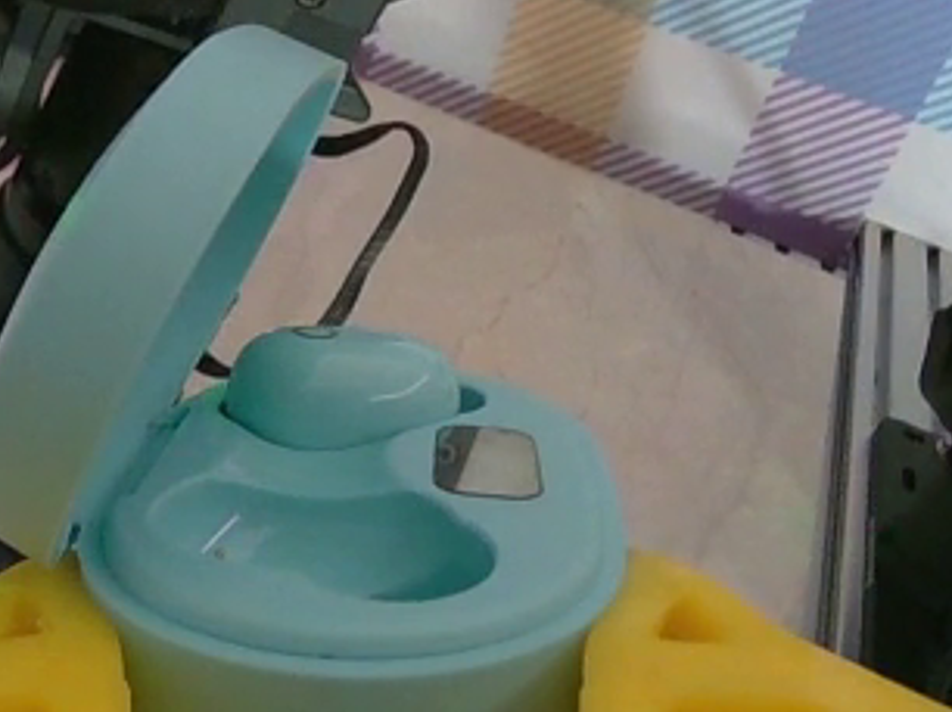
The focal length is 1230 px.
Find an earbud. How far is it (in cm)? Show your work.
Location: (309, 387)
Edges: (228, 388), (458, 388)
Size in the image = 458 - 228 = 230 px
Real size: about 1.9 cm
Depth = focal length * real size / size in the image = 1230 * 1.9 / 230 = 10.2 cm
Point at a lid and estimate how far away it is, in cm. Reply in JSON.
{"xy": [141, 268], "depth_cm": 8.0}
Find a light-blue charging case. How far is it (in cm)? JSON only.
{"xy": [412, 542], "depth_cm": 8.6}
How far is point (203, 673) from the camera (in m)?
0.073
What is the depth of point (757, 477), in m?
0.574
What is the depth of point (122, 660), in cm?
7.4
